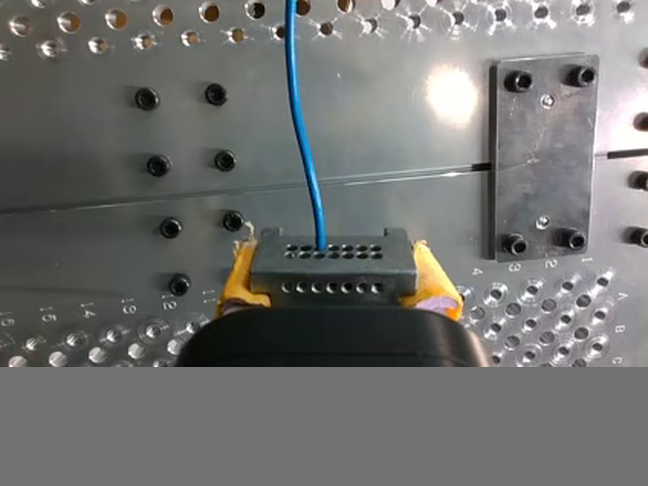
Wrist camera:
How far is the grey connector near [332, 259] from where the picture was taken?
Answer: 11.3 cm.
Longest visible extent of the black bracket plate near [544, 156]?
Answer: 9.9 cm.
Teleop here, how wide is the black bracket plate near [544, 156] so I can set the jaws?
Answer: 5.1 cm.
